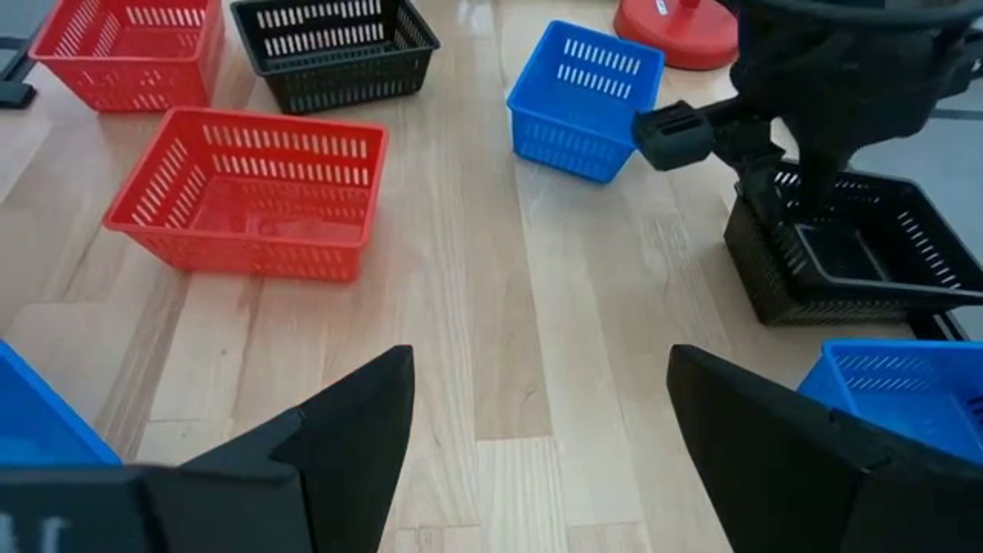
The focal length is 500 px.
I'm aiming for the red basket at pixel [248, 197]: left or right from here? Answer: Left.
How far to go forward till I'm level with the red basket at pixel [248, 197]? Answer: 278 mm.
